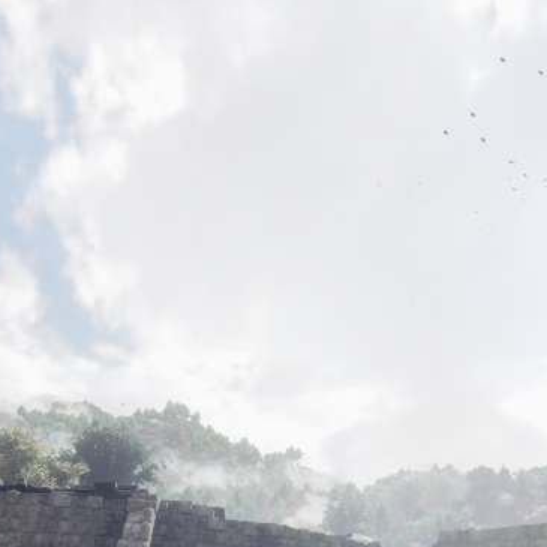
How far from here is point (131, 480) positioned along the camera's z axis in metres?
39.7

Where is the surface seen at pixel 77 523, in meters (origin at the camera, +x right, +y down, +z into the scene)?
(-6.29, 8.12, 14.12)

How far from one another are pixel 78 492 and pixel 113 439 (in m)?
27.1

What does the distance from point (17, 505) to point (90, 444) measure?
26.6 m

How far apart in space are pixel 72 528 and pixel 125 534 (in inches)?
178

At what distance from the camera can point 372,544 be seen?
18452 mm

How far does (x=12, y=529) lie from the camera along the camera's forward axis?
44.8 feet

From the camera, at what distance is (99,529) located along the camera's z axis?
14.2m

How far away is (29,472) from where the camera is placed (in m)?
24.5

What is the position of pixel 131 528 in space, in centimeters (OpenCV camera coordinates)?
(-357, 646, 1102)

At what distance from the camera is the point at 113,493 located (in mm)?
15299

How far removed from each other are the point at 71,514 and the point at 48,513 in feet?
2.23

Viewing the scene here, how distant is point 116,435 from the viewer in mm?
41068

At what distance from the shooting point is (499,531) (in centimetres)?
1164

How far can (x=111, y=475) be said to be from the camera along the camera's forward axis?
38499 mm

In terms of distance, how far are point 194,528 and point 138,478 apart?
29009mm

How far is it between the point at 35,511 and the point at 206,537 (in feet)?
18.0

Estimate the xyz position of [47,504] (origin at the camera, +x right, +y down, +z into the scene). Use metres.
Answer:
(-7.26, 7.51, 14.25)
